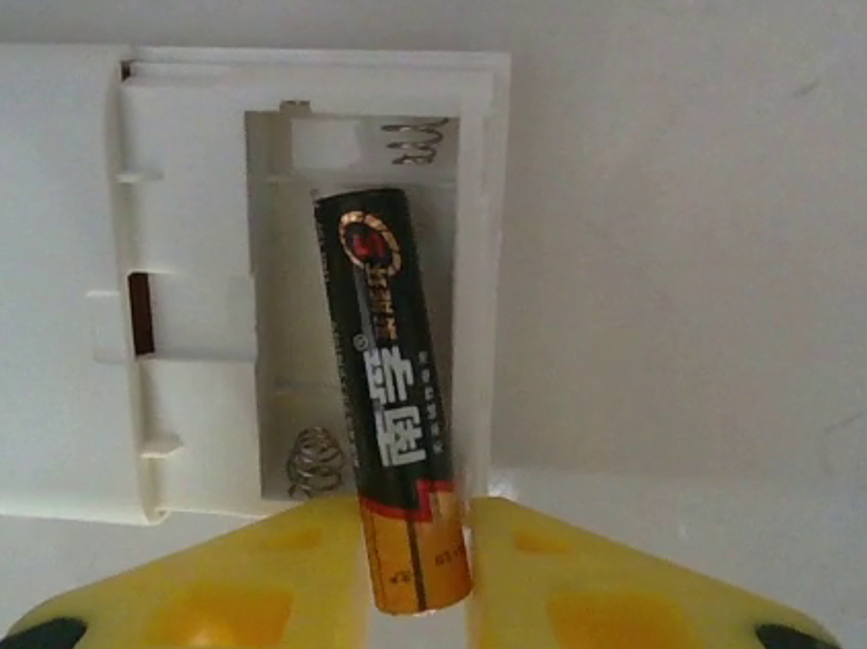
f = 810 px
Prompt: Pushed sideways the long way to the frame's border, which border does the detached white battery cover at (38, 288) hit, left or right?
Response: right

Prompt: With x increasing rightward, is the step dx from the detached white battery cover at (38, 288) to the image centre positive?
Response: yes

